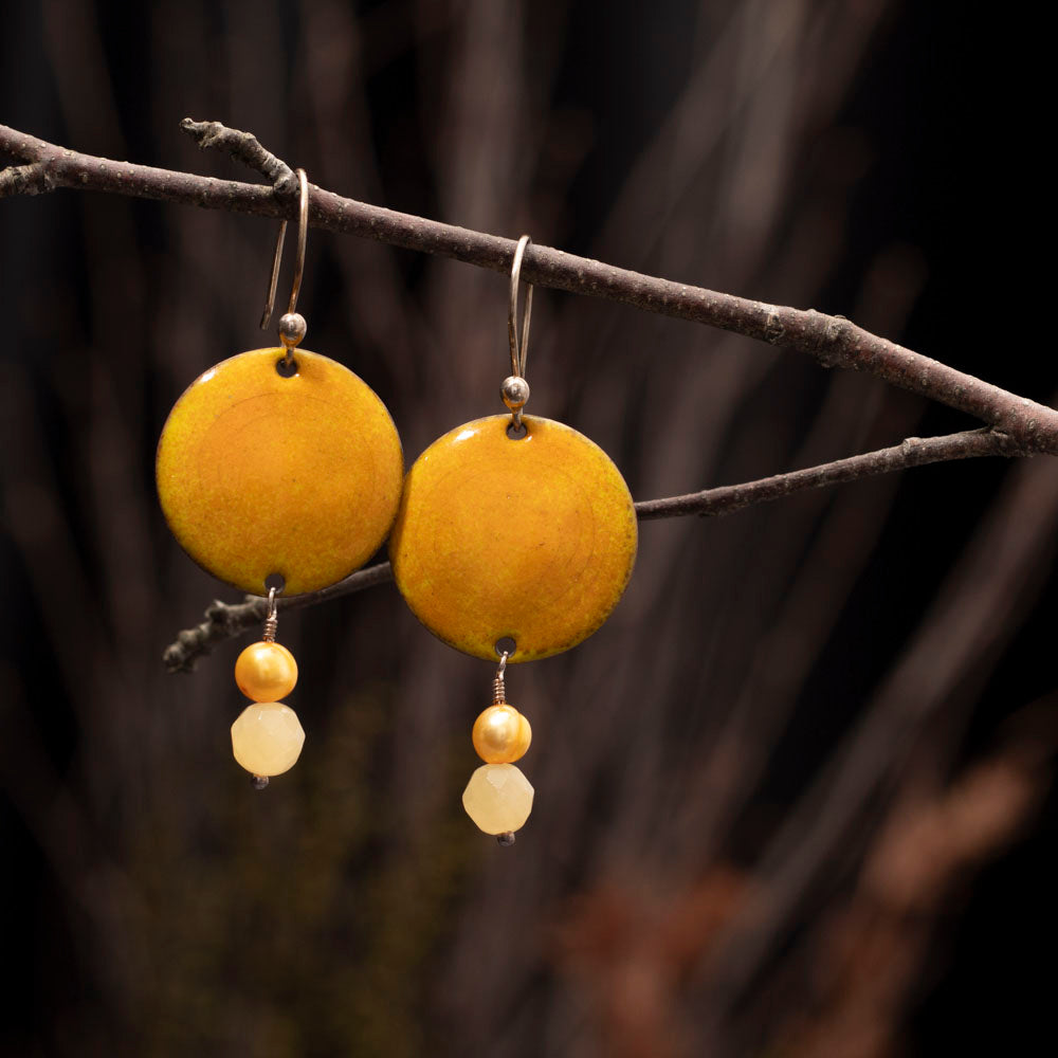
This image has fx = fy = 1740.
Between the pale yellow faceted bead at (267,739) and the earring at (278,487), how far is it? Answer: The actual distance between the earring at (278,487) and the pale yellow faceted bead at (267,739) is close to 1.0 inches.
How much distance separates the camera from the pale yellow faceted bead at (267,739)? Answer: The distance between the lens and the pale yellow faceted bead at (267,739) is 6.9 inches.
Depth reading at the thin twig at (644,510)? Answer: In this image, the depth of the thin twig at (644,510) is roughly 7.3 inches.
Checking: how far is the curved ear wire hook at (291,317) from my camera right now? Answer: In this image, the depth of the curved ear wire hook at (291,317) is roughly 7.1 inches.
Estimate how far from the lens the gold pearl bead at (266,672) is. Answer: The camera's distance to the gold pearl bead at (266,672) comes out to 6.9 inches.
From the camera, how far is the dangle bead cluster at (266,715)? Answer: The estimated depth of the dangle bead cluster at (266,715) from the camera is 6.9 inches.
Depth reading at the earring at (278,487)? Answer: By my estimate, the earring at (278,487) is 7.1 inches from the camera.
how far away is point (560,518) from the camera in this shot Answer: The scene depth at point (560,518) is 7.2 inches.
